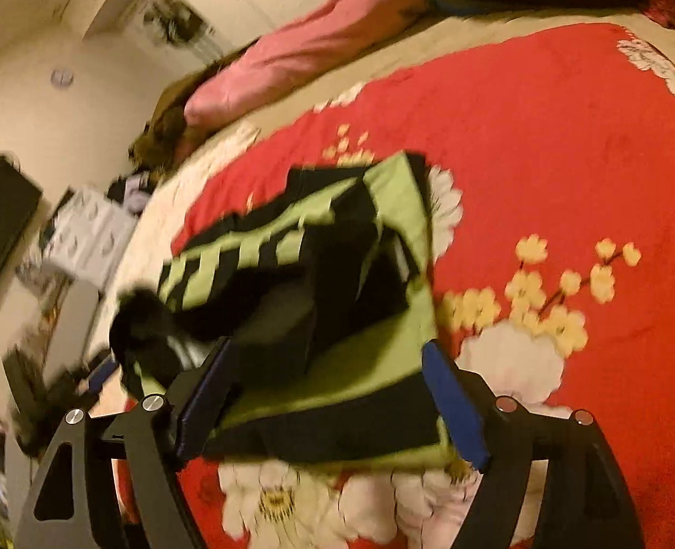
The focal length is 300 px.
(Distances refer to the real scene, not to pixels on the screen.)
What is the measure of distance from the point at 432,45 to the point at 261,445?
649 mm

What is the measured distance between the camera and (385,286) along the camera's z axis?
211 millimetres

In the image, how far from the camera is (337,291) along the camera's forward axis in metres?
0.205

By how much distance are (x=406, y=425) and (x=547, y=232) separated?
0.158 metres

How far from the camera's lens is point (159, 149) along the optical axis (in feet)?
3.032

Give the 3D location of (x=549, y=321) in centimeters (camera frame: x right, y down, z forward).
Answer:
(12.7, 2.9, 14.5)

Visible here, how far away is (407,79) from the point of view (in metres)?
0.354

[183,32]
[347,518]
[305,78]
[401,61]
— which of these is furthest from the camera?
[183,32]

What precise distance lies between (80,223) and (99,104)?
4.416 feet

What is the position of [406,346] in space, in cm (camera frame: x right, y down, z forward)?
(4.4, 4.5, 18.1)

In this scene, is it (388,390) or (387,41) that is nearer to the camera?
(388,390)

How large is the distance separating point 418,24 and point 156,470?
2.792 ft

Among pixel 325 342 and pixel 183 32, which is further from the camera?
pixel 183 32

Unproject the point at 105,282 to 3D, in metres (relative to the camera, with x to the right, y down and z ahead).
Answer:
(-1.301, 0.057, 1.305)

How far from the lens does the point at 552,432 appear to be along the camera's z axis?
58mm

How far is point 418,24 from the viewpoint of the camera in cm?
52.1

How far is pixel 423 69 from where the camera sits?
34.7 cm

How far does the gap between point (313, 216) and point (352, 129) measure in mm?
152

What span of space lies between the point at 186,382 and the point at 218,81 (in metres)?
1.025

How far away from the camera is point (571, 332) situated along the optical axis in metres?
0.133

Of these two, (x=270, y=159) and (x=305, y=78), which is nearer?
(x=270, y=159)

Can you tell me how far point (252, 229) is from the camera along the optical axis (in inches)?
14.50

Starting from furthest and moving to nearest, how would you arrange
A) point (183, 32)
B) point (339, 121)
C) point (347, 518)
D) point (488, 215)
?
1. point (183, 32)
2. point (339, 121)
3. point (488, 215)
4. point (347, 518)
